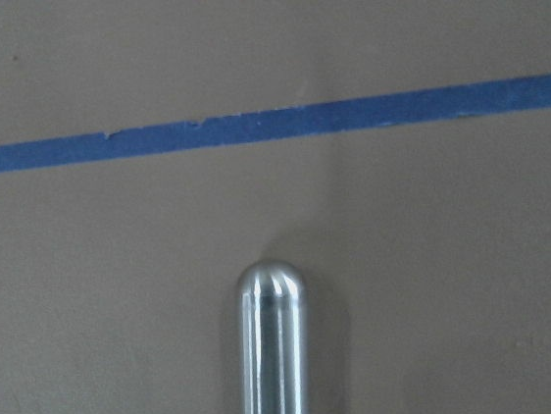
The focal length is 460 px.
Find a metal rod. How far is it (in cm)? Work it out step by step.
Pixel: (273, 306)
Endpoints: (243, 367), (304, 365)
Apparent size = √((304 - 243)² + (367 - 365)²) = 61 px
Physical size ≈ 2.2 cm
Depth = focal length × physical size / apparent size = 460 × 2.2 / 61 = 16.6 cm
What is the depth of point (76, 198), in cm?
16.9
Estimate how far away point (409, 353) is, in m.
0.163
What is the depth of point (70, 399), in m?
0.190
